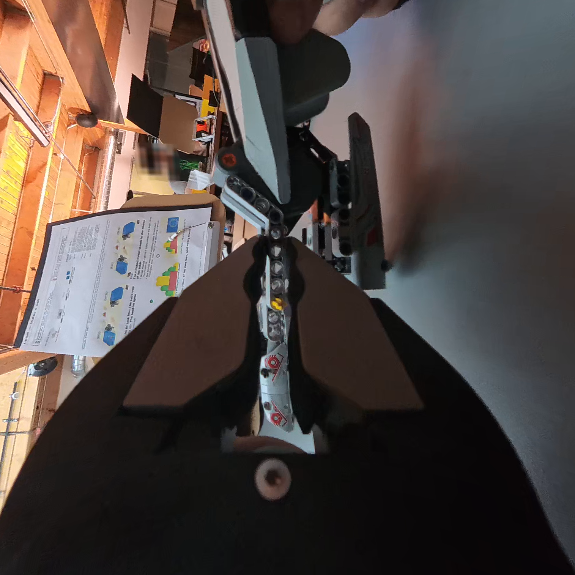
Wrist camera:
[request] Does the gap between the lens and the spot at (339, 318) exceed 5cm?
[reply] yes
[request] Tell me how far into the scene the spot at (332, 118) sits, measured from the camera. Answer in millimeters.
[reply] ~261mm
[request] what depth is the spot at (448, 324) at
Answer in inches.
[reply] ~5.3in
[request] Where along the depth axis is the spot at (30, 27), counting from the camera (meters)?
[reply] ~3.823m
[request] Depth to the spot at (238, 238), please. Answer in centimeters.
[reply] ~71.3cm
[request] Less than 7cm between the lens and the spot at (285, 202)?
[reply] no
